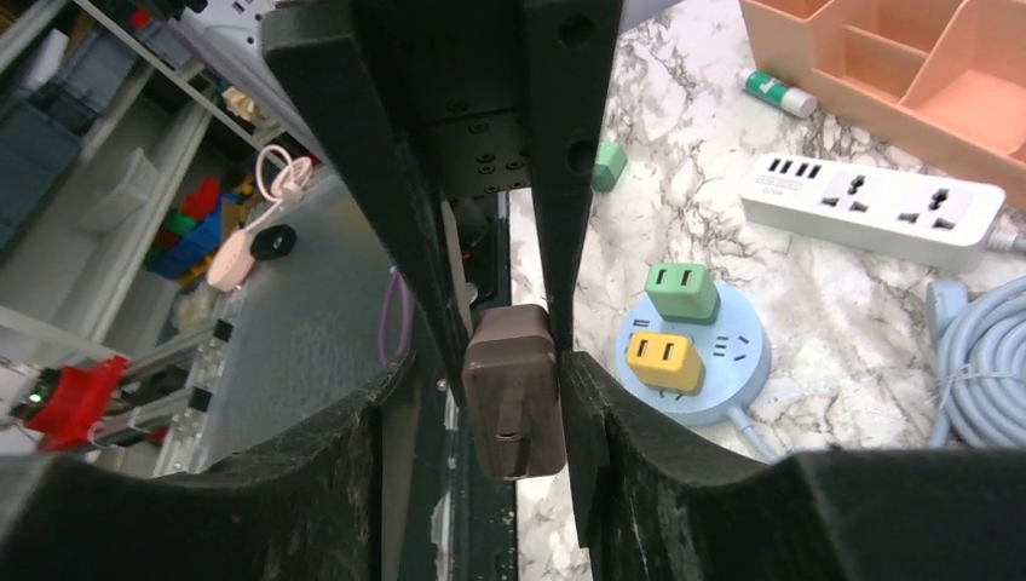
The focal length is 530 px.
Operator: Let me know the depth of the green plug near (681, 293).
A. 695 mm B. 354 mm
Robot: B
Operator: Compare the depth of the yellow plug near (664, 362) and the glue stick; which is closer to the camera?
A. the glue stick B. the yellow plug
Robot: B
Operator: How wide is the yellow plug near (664, 362) where the fingers would close on it?
A. 228 mm B. 108 mm C. 52 mm D. 25 mm
Robot: C
Operator: Please check if the green plug near (681, 293)'s width goes beyond 100 mm.
A. Yes B. No
Robot: B
